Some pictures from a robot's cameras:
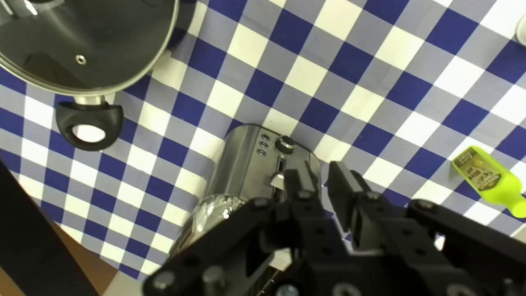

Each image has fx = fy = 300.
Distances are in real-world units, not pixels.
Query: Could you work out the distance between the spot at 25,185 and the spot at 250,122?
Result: Approximately 17 inches
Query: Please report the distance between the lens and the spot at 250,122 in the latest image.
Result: Approximately 17 inches
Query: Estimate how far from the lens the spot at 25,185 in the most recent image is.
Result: Approximately 21 inches
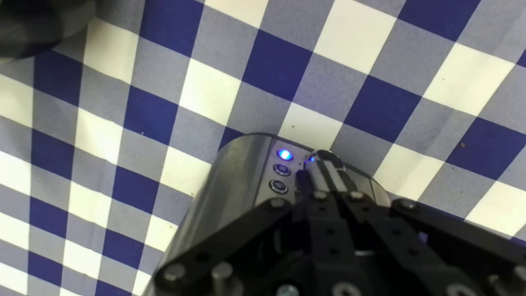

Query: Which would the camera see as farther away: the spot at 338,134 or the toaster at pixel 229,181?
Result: The spot at 338,134
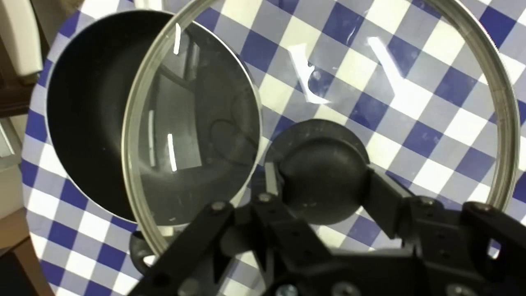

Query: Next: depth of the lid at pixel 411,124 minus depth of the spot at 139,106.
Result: Approximately 9 inches
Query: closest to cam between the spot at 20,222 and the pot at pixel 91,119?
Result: The pot at pixel 91,119
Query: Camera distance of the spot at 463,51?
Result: Approximately 15 inches
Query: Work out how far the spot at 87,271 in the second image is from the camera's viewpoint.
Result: Approximately 14 inches
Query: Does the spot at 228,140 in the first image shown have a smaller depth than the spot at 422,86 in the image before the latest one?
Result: Nope
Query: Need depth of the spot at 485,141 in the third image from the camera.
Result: Approximately 16 inches
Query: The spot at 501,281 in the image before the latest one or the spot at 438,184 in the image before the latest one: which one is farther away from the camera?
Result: The spot at 438,184 in the image before the latest one
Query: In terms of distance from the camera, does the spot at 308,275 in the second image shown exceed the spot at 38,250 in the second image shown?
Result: Nope
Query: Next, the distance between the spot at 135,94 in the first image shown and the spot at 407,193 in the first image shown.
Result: Approximately 17 inches
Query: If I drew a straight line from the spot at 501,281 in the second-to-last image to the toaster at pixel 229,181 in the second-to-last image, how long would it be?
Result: Approximately 5 inches
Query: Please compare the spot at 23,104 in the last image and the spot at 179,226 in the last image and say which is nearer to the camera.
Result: The spot at 179,226 in the last image
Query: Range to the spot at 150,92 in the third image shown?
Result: Approximately 8 inches
